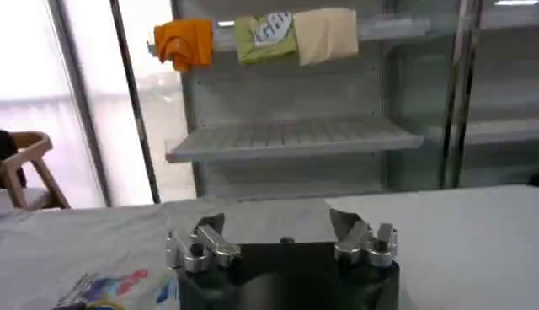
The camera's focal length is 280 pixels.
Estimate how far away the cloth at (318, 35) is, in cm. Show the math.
Physical size ≈ 18.7 cm
Edge pixels: (296, 39), (356, 30)
Size in the image = √((356 - 296)² + (39 - 30)²) = 61 px
Distance = focal length · physical size / size in the image = 280 · 18.7 / 61 = 85.8 cm
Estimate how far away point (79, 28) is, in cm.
146.6
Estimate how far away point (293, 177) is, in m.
1.375
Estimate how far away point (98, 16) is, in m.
1.442
